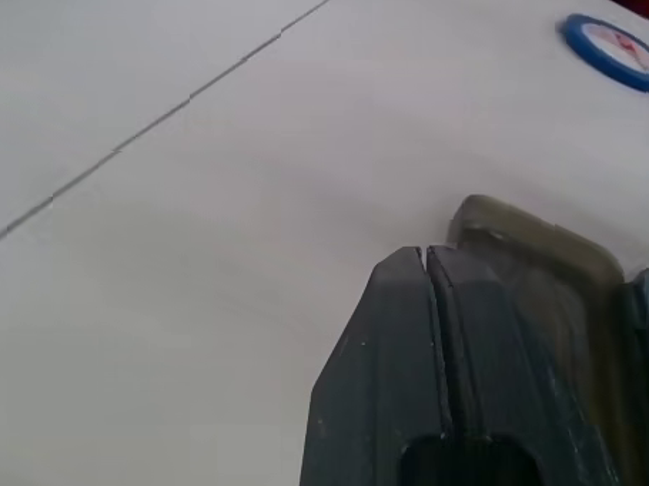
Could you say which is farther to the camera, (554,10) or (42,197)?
(554,10)

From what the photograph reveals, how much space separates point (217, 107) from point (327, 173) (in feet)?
0.181

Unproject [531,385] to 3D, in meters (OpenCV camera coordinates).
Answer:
(0.023, 0.016, 0.061)

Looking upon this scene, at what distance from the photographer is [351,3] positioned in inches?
14.16

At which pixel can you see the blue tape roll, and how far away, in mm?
[615, 50], 468 mm

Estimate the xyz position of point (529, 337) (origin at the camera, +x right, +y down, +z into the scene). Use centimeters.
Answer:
(2.5, 1.1, 6.7)

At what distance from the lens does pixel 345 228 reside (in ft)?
0.705

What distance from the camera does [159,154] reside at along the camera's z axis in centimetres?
21.2

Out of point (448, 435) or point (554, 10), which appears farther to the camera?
point (554, 10)

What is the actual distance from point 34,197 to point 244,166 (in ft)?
0.239

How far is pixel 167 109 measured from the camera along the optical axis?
0.231 m

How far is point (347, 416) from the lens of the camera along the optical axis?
0.061 meters

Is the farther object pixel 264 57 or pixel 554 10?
pixel 554 10

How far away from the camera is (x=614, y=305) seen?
0.739 ft

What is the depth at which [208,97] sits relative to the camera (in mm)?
244

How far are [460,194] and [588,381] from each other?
9.7 centimetres

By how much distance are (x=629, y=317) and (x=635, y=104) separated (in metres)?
0.265

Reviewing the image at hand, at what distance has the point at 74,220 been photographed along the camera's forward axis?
182 millimetres
